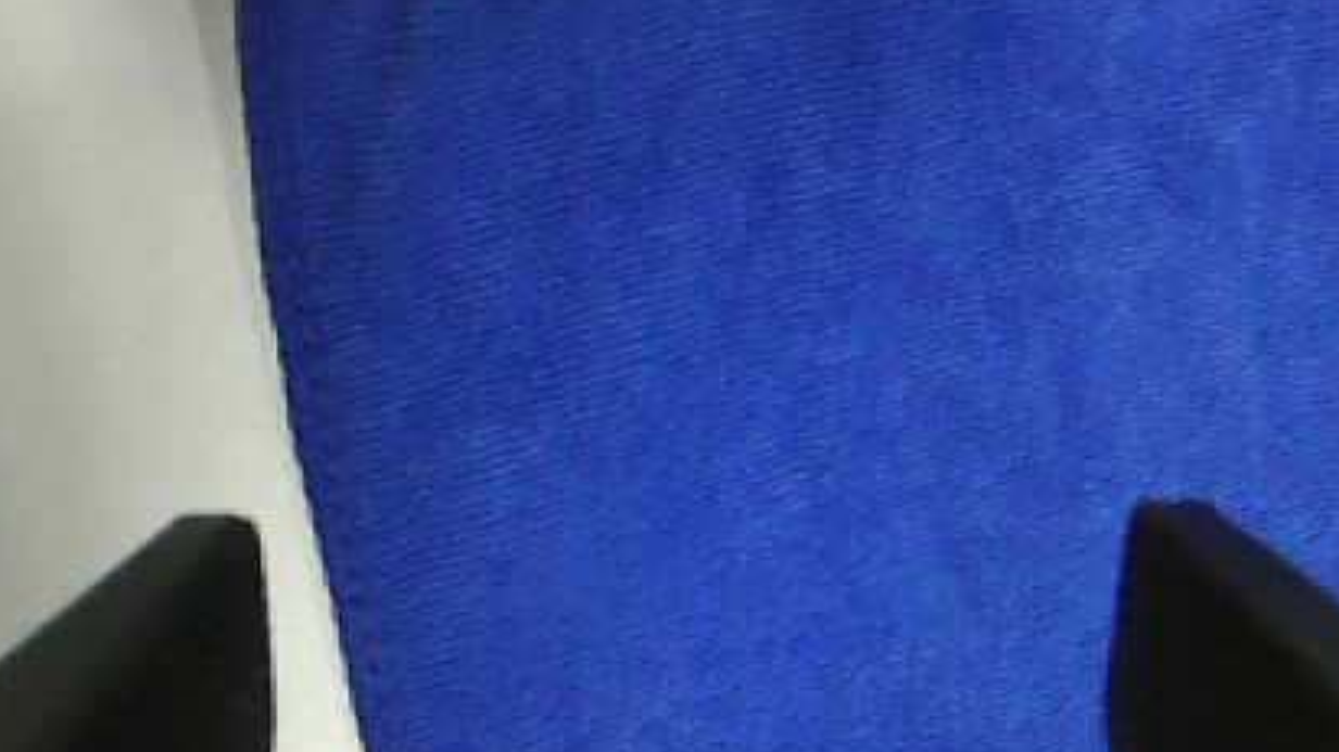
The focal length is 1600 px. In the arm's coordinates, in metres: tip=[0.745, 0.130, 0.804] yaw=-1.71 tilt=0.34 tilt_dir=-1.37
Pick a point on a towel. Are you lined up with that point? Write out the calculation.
Towel: pixel (1220, 112)
Where the gripper would land: (484, 325)
Gap right in the image ≈ 0.098 m
Gap up in the image ≈ 0.021 m
Image right, in the arm's axes = (cos(yaw), sin(yaw)) = (cos(-1.71), sin(-1.71)) = (-0.139, -0.990)
Image up, in the arm's axes = (-sin(yaw), cos(yaw)) = (0.990, -0.139)
Move = gap right × image right + gap up × image up = 0.098 × (-0.139, -0.990) + 0.021 × (0.990, -0.139) = (0.007, -0.100) m
Target = tip + move = (0.745, 0.130) + (0.007, -0.100) = (0.752, 0.030) m
Length of the move = √(0.007² + (-0.100)²) = 0.100 m
Lined up (within 0.02 m)? 0.100 ≥ 0.02, so no
